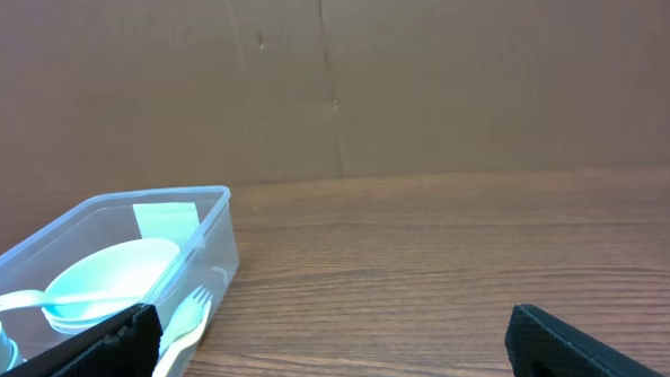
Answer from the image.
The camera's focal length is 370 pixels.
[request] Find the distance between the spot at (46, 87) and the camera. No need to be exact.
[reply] about 64 centimetres
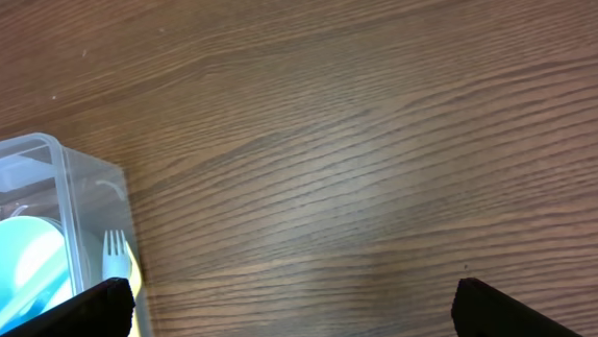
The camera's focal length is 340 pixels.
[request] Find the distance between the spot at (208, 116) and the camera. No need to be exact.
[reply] about 35 centimetres
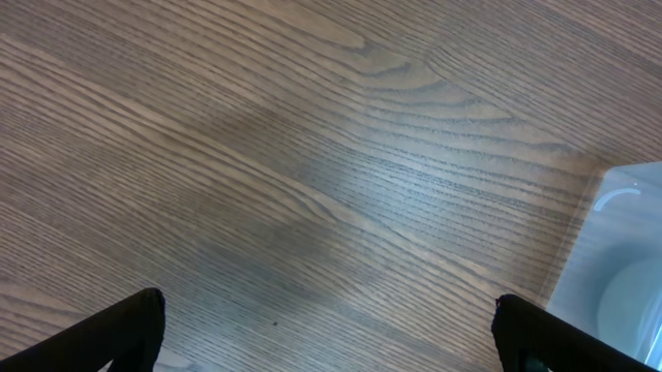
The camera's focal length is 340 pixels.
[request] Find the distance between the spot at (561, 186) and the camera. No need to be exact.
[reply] about 27 centimetres
